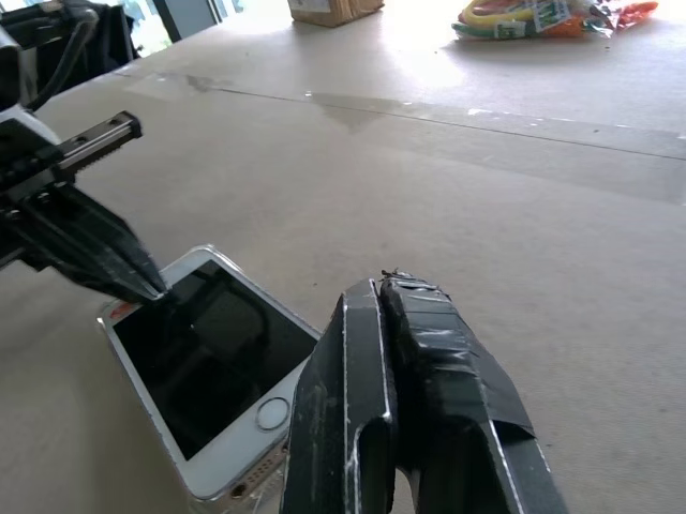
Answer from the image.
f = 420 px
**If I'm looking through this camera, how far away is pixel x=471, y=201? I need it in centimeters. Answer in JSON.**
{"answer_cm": 19.9}

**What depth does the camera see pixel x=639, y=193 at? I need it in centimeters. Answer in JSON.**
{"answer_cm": 17.8}

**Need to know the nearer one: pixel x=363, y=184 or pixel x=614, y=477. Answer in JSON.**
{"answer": "pixel x=614, y=477"}

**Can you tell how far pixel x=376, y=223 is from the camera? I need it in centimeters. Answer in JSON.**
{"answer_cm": 20.4}

